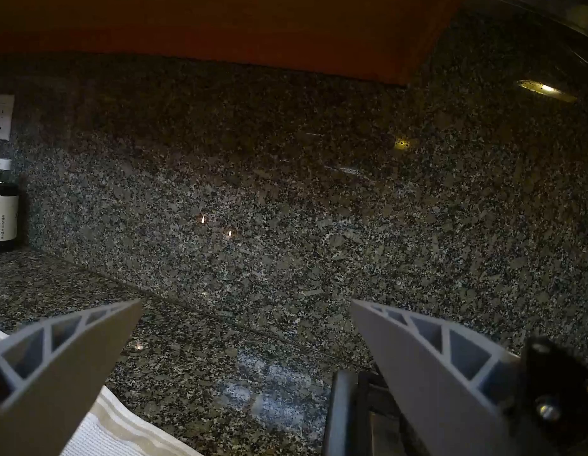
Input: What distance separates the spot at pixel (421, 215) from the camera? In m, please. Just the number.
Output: 0.488
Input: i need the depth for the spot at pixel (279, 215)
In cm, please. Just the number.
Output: 52.2
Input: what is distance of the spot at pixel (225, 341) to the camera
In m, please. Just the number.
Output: 0.501
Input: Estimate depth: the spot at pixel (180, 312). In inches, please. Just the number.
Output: 21.7
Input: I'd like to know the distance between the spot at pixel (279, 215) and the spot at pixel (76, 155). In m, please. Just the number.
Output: 0.447
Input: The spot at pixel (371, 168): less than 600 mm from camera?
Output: Yes.
